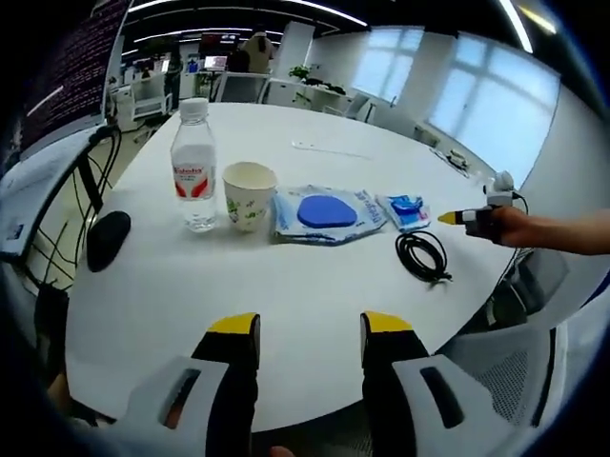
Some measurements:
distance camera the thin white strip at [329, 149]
23.5 inches

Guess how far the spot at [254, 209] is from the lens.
9.7 inches

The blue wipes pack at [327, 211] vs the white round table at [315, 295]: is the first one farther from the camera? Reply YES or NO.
YES

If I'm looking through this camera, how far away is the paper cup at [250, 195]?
8.9 inches

